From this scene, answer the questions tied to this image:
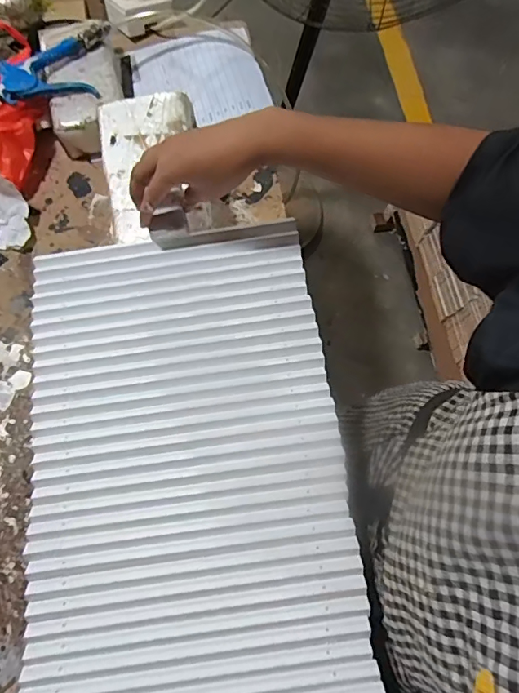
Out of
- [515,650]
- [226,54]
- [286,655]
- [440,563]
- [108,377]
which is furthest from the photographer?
[226,54]

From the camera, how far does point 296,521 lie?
0.420 metres

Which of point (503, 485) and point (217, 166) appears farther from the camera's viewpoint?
point (217, 166)

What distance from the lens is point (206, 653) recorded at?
1.265 feet

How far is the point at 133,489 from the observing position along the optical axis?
1.393 ft

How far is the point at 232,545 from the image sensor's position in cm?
41.4

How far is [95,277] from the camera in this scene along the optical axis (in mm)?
486

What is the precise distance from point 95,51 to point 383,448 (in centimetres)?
65.0

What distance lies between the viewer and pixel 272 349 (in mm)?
469

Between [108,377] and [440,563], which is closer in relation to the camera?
[440,563]

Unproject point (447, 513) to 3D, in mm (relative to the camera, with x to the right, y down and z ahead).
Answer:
(107, 95, 266)

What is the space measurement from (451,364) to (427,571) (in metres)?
1.050

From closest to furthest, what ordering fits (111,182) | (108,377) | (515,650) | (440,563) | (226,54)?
(515,650), (440,563), (108,377), (111,182), (226,54)

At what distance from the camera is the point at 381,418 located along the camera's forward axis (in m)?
0.534

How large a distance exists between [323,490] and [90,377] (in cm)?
25.3

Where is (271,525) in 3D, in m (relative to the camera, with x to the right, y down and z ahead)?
(0.010, 0.162, 0.419)

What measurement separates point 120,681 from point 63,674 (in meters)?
0.047

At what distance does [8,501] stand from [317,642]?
14.00 inches

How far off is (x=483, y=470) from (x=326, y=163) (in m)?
0.288

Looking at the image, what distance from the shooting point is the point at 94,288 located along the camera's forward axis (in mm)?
483

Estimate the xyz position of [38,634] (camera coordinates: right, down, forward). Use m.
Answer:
(-0.185, 0.241, 0.383)

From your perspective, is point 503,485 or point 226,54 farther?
point 226,54

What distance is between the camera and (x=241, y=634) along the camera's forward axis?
39.2cm
